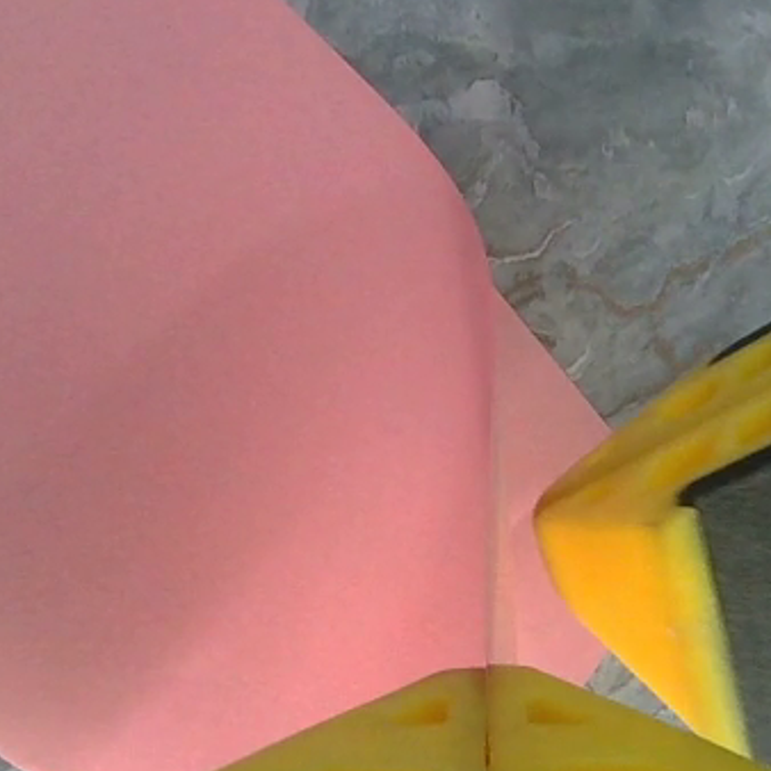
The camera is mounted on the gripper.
### what sideways move puts the gripper in line with the pink sheet @ x=119, y=325? (Unit: millimeters) Answer in a sentence.
The left-right offset of the pink sheet @ x=119, y=325 with respect to the end effector is 49mm left.

### how far is the pink sheet @ x=119, y=325 in front of gripper along the direction its pointing
(Unit: millimeters) Answer in a sentence.
In the gripper's forward direction, the gap from the tips to the pink sheet @ x=119, y=325 measures 43mm.

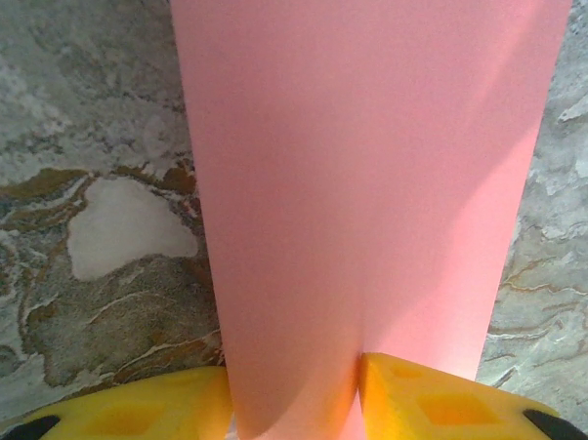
### what sideways move puts the gripper in line with the pink sheet @ x=365, y=125? (Unit: millimeters) Answer in a sentence.
The left-right offset of the pink sheet @ x=365, y=125 with respect to the end effector is 15mm right.

### how far is the pink sheet @ x=365, y=125 in front of gripper along the direction its pointing
(Unit: millimeters) Answer in a sentence.
In the gripper's forward direction, the gap from the tips to the pink sheet @ x=365, y=125 measures 5mm.

